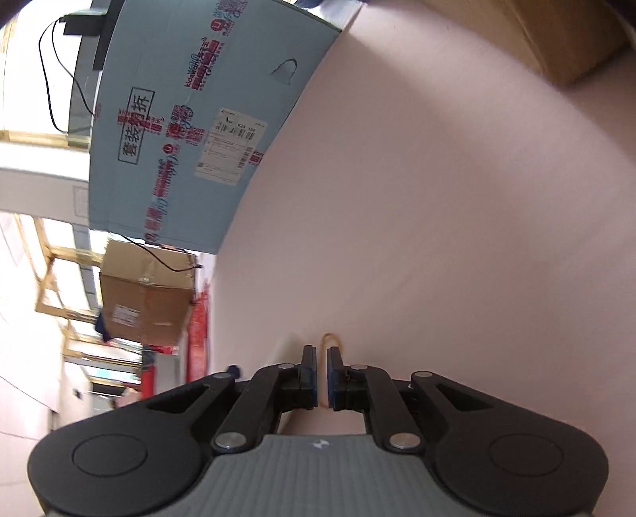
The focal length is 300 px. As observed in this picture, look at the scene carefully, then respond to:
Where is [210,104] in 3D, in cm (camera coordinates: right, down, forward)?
(-14.6, -23.9, 32.9)

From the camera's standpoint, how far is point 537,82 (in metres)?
0.087

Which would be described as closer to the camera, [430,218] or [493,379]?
[493,379]

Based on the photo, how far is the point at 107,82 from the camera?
0.250 meters

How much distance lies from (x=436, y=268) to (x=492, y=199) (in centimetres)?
4.4

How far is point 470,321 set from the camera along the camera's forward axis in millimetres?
116

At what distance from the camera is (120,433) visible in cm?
4.7

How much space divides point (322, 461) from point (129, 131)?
18.26 inches

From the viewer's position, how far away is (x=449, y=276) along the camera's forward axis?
0.131m

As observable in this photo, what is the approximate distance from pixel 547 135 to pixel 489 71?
0.057m

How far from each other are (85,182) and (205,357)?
195.3cm

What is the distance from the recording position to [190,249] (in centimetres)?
54.7

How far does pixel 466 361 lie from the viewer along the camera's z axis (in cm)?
11.4

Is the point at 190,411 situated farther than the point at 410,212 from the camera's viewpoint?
No

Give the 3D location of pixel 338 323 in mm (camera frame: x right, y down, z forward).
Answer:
(13, 28, 200)

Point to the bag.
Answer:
[288,342]

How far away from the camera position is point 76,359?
3.553 metres

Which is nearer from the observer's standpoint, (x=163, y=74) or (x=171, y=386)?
(x=163, y=74)
